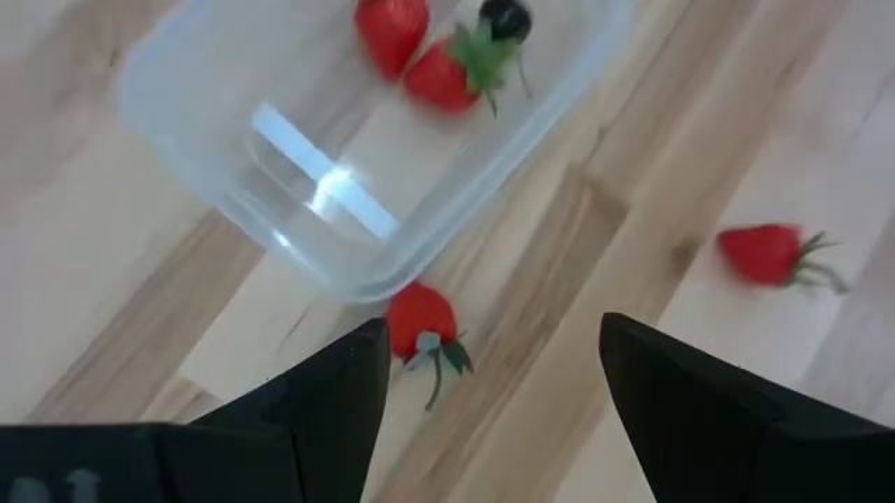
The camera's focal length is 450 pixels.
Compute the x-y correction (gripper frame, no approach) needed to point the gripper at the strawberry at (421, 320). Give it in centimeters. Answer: left by 2.3 cm, down by 3.4 cm
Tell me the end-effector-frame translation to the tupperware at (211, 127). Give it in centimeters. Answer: left by 11.8 cm, up by 4.1 cm, forward by 11.2 cm
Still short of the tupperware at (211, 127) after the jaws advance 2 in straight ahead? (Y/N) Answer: Y
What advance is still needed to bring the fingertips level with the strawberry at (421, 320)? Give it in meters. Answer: 0.072 m
